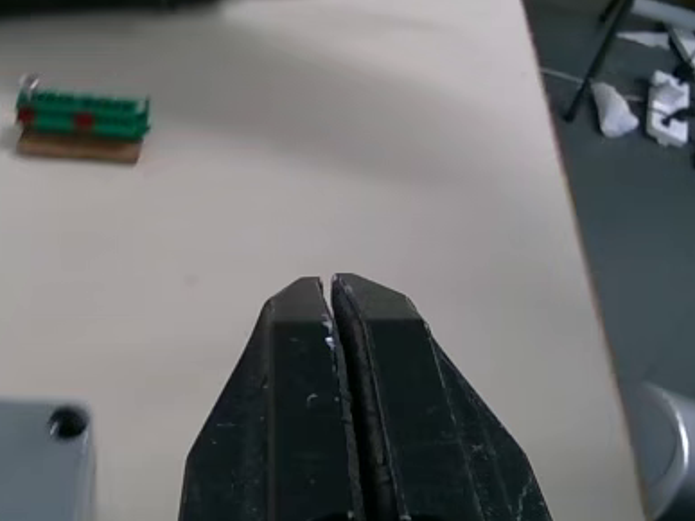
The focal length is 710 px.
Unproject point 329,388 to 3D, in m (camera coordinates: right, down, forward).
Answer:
(-0.002, 0.012, 0.069)

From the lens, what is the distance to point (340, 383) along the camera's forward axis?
0.229 ft

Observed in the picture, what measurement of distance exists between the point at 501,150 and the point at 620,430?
0.125m

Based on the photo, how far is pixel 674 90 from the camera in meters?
1.644

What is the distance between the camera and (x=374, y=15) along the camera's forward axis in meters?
0.345

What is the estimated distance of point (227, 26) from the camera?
312mm

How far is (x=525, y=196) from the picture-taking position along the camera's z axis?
29.0 centimetres

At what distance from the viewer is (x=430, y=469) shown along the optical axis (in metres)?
0.063

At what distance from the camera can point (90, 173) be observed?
24.3cm

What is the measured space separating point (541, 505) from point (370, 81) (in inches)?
10.51

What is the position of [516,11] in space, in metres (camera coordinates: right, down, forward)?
(0.089, -0.132, 0.384)

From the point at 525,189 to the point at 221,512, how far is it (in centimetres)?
25.3

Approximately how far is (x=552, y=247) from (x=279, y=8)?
16.7 cm

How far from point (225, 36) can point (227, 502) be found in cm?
27.8

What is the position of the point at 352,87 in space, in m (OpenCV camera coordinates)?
(0.002, -0.075, 0.306)

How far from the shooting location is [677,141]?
1573 millimetres

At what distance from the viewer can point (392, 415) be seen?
67mm
